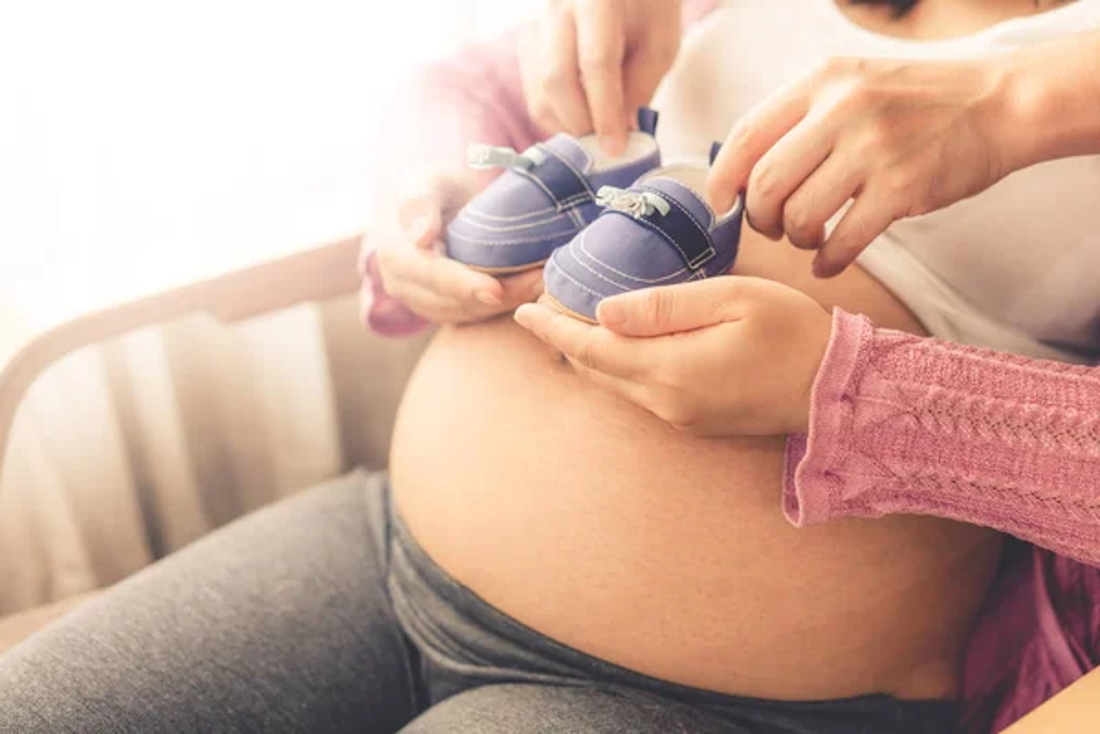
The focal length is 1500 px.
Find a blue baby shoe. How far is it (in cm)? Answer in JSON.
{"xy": [543, 197], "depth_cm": 68.0}
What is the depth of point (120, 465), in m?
0.962
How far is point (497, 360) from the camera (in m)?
0.712
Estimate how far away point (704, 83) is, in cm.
76.0
